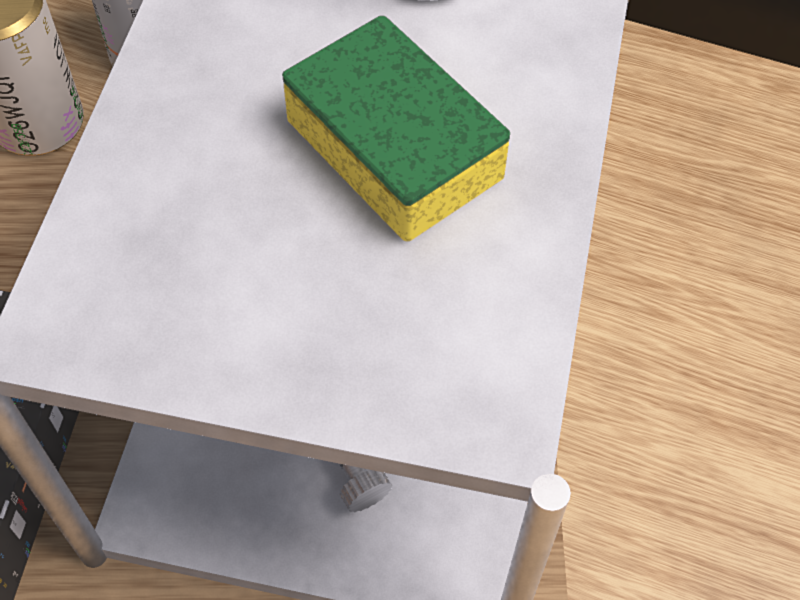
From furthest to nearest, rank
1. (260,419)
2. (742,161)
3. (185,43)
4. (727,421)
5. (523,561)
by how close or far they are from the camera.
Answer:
(742,161), (727,421), (185,43), (523,561), (260,419)

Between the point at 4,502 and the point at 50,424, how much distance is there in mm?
60

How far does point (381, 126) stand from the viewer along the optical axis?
50.6 centimetres

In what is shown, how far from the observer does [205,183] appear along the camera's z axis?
0.532m

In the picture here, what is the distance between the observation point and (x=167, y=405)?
0.474 metres

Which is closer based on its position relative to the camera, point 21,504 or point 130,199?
point 130,199

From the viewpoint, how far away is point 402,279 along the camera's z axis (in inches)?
19.92

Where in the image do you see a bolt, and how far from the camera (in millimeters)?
(363, 487), 653 millimeters

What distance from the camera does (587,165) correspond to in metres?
0.539

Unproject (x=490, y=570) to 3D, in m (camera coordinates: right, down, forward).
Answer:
(0.051, 0.153, 0.659)

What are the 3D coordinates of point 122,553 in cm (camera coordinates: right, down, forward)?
(-15.8, 14.5, 66.2)

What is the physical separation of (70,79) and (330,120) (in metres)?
0.365

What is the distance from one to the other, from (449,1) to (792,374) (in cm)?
33.6

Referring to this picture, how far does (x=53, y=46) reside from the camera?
0.766 metres

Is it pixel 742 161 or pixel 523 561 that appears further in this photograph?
pixel 742 161

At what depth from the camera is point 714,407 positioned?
0.729 meters

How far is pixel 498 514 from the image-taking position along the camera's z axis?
67.6cm

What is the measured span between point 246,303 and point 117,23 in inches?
15.14
